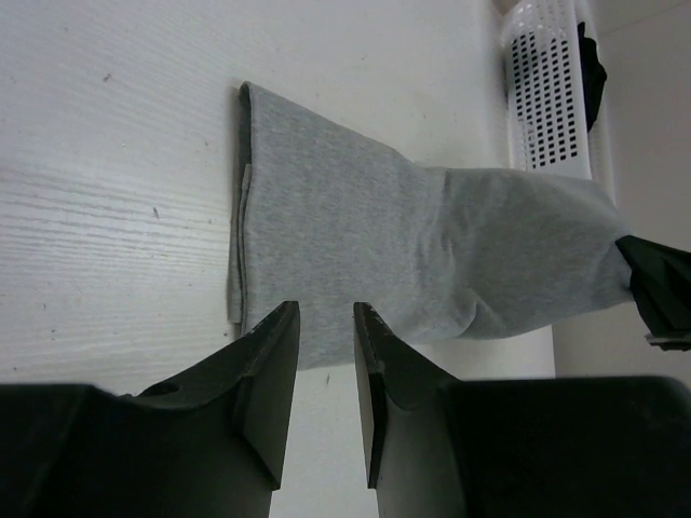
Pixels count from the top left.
Q: How far does the camera sit from the surface at <560, 331>?
A: About 74.0 cm from the camera.
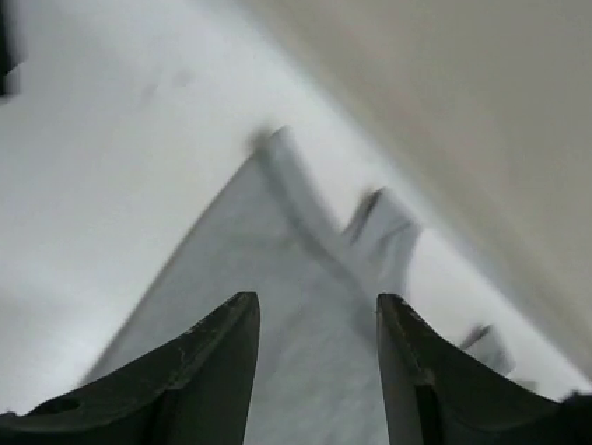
Q: How far does the camera sit from the surface at <115, 32>?
A: About 27.6 cm from the camera.
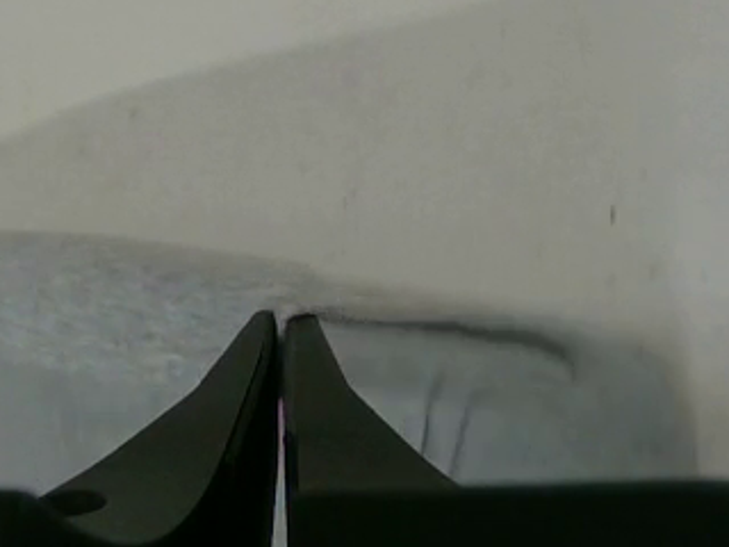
Q: How far does the camera sit from the surface at <584, 347>?
A: About 27.8 cm from the camera.
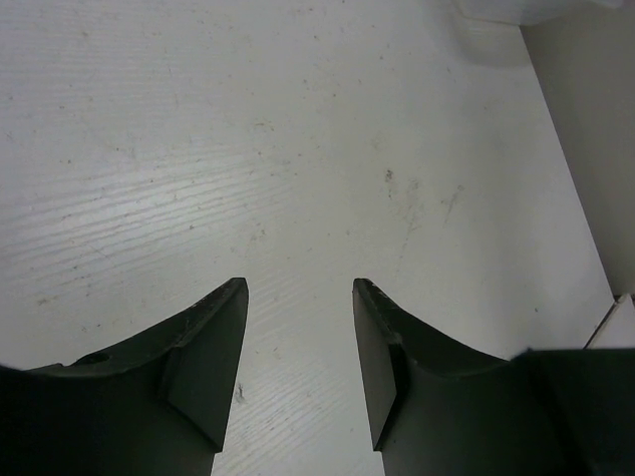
Q: How far does the camera sit from the surface at <530, 43>?
A: About 56.1 cm from the camera.
